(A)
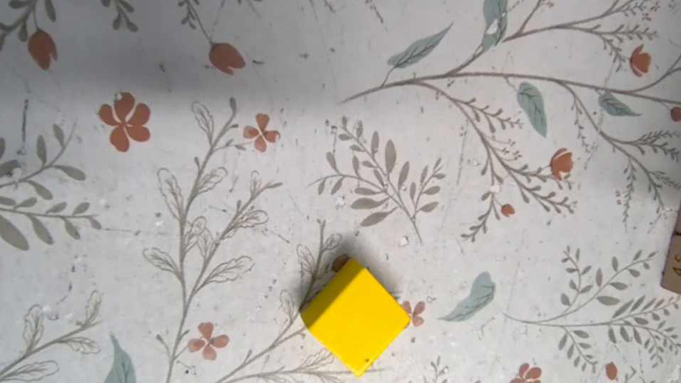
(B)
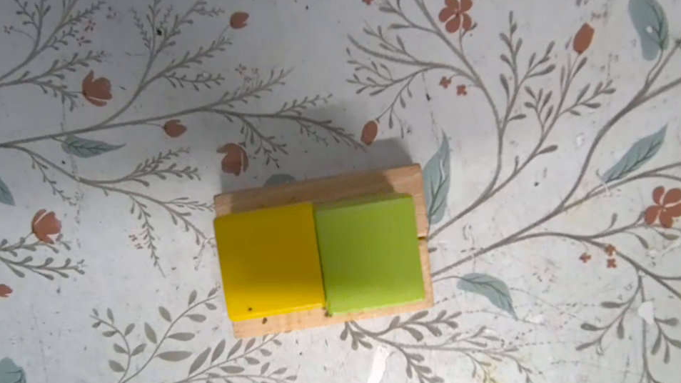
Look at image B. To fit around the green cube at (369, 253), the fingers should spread 30mm.
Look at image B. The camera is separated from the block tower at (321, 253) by 144mm.
